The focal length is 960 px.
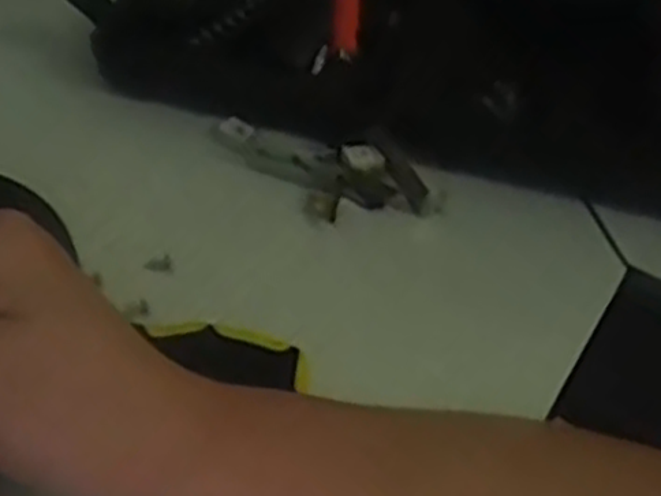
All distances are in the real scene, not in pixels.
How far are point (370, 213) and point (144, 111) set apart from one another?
0.440 ft

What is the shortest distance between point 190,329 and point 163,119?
17.5 centimetres

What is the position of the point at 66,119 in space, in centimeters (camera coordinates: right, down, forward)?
(-14.0, -6.8, 50.0)

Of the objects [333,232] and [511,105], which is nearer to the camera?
[333,232]

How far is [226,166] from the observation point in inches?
18.87

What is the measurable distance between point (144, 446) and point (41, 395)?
0.090 feet

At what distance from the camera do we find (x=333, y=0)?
56.8 centimetres

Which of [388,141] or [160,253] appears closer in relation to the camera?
[160,253]

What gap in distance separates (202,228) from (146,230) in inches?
1.03

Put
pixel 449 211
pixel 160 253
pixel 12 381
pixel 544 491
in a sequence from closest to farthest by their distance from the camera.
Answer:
pixel 12 381 < pixel 544 491 < pixel 160 253 < pixel 449 211

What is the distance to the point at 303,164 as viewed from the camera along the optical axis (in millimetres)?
478

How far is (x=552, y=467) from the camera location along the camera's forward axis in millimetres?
317

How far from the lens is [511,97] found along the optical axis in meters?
0.546

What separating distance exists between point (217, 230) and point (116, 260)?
5.1cm

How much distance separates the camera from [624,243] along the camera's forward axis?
490mm

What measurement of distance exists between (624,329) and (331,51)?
21.5cm

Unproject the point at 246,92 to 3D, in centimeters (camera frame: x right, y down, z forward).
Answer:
(-4.6, -8.4, 52.0)

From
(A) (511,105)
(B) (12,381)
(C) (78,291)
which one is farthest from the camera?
(A) (511,105)

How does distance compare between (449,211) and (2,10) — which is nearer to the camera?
(449,211)

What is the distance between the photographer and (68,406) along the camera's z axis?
217mm

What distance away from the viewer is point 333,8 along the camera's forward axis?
0.560m

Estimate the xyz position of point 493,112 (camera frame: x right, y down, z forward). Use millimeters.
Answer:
(89, -74, 543)

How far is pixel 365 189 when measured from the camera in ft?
1.582
